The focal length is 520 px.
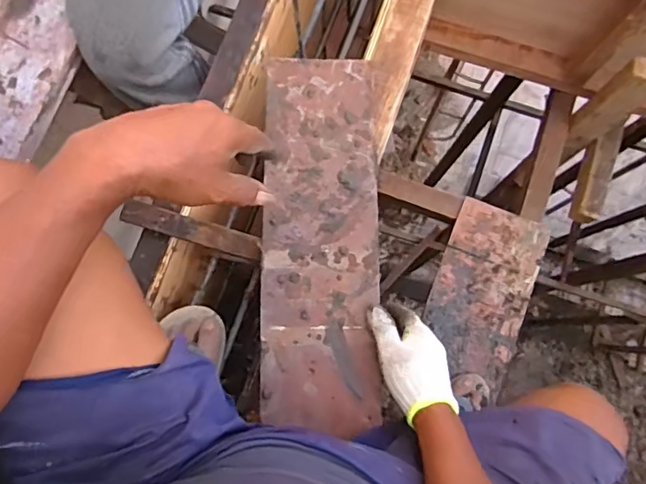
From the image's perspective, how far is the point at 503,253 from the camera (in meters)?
1.109

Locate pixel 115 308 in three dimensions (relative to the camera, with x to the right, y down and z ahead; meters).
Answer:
(-0.162, 0.052, 0.406)

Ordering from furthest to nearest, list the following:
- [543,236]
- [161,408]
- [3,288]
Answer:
[543,236]
[161,408]
[3,288]

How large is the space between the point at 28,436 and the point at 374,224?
43.3 cm

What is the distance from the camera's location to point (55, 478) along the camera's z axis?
0.381m

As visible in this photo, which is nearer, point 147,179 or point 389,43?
point 147,179

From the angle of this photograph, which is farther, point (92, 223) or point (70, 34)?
point (70, 34)

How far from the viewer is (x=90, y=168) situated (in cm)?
32.6

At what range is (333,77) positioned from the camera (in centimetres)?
70.0

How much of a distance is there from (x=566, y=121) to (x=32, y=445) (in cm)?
116.3

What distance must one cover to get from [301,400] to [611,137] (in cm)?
93.3

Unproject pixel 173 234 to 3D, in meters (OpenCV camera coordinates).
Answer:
(-0.197, -0.010, 0.684)

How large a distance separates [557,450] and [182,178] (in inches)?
18.94

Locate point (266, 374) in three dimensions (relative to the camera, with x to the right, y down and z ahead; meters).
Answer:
(-0.068, 0.159, 0.623)

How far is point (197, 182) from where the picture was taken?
37.1cm

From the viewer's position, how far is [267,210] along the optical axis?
2.171 feet

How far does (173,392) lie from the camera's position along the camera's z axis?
0.425 m

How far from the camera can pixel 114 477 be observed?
0.398m

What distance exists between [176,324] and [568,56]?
0.992 m

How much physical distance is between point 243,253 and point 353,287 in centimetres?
15.7

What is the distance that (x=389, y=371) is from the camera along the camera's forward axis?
0.579 m

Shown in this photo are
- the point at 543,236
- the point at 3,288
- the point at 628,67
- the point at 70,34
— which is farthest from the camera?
the point at 543,236

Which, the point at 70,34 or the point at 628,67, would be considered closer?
the point at 70,34
